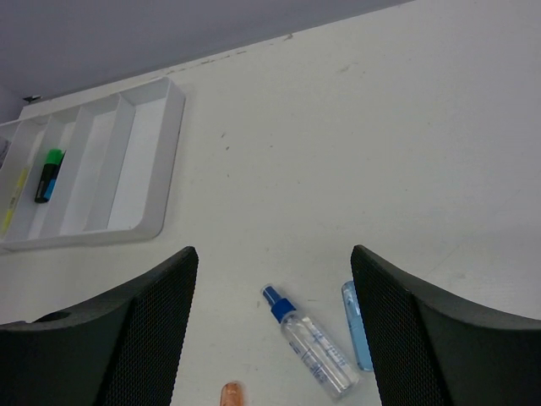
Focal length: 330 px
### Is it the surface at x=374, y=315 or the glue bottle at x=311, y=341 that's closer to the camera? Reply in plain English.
Of the surface at x=374, y=315 and the glue bottle at x=311, y=341, the shallower in depth is the surface at x=374, y=315.

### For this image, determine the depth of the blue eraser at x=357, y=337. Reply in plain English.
Along the camera's viewing axis, the blue eraser at x=357, y=337 is 0.321 metres out.

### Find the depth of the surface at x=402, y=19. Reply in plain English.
Measured from the camera, the surface at x=402, y=19 is 0.469 metres away.

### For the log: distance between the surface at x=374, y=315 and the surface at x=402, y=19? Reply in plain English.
distance from the surface at x=374, y=315 to the surface at x=402, y=19 is roughly 0.489 metres

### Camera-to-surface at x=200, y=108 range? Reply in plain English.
The camera sees the surface at x=200, y=108 at a depth of 0.546 metres.

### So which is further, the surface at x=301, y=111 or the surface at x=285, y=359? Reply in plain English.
Measured from the camera, the farther of the surface at x=301, y=111 and the surface at x=285, y=359 is the surface at x=301, y=111.

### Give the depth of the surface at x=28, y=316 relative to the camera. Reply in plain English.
The z-distance from the camera to the surface at x=28, y=316 is 0.503 metres.

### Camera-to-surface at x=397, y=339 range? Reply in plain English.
Measured from the camera, the surface at x=397, y=339 is 0.096 metres away.

